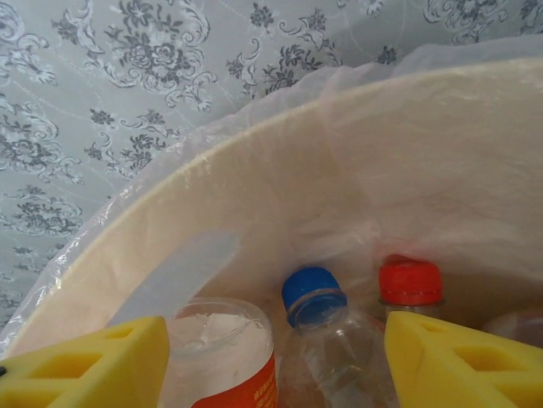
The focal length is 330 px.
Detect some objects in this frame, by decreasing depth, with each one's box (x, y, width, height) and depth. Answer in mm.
- clear plastic bottle: [379, 261, 65, 58]; 163 mm
- trash bin: [4, 60, 539, 296]; 124 mm

